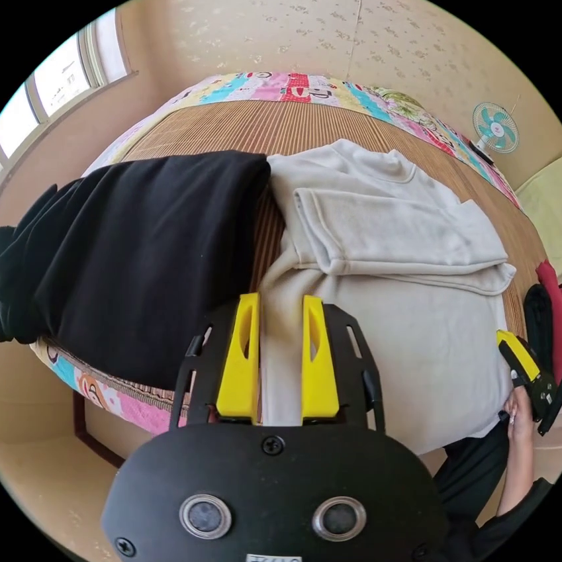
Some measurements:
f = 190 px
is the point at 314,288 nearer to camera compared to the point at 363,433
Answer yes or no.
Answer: no
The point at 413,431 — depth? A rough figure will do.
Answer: 14 centimetres
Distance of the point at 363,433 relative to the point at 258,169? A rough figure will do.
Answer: 23 centimetres
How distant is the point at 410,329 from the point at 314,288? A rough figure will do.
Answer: 12 centimetres
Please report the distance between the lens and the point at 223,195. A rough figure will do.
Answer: 17 centimetres
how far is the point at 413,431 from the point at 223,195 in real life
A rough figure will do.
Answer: 32 centimetres
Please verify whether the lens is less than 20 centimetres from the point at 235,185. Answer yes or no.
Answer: yes
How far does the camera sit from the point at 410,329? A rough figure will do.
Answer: 18 centimetres
